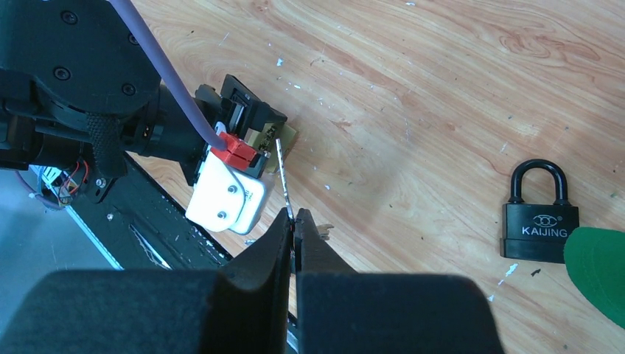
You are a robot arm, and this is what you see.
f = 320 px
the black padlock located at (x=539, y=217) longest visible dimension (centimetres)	8.8
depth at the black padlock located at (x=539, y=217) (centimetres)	26.2
